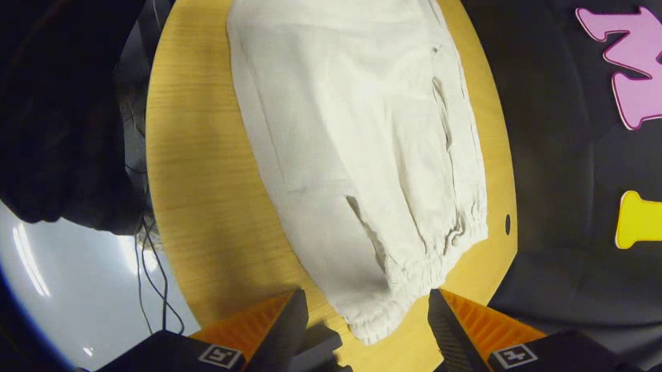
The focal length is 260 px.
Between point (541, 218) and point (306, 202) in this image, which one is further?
point (541, 218)

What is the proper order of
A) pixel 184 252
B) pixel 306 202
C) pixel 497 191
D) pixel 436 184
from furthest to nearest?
pixel 497 191 → pixel 436 184 → pixel 306 202 → pixel 184 252

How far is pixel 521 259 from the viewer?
57.7cm

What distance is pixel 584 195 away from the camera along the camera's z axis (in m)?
0.387

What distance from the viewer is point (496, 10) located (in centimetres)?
42.9

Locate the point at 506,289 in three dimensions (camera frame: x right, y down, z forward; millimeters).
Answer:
(497, 350, 558)

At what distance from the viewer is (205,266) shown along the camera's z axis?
11.0 cm

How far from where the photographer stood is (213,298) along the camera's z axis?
109 millimetres

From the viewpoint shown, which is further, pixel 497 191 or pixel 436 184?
pixel 497 191

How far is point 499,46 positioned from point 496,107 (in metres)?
0.219

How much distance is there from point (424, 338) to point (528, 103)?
0.637 metres

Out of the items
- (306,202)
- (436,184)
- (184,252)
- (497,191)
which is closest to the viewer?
(184,252)

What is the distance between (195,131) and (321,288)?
124 mm

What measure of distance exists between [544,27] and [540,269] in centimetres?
76.1

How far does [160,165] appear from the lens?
100 millimetres

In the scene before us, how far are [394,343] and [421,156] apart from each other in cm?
20.0

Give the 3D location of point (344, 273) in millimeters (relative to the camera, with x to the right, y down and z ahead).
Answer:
(7, 63, 153)

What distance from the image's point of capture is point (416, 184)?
0.653ft

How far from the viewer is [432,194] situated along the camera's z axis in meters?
0.215

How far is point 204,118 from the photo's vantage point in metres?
0.114

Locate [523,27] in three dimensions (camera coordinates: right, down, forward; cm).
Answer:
(47.1, -47.3, 39.0)

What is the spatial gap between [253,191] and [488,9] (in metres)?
0.800

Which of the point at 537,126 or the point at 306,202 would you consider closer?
the point at 306,202
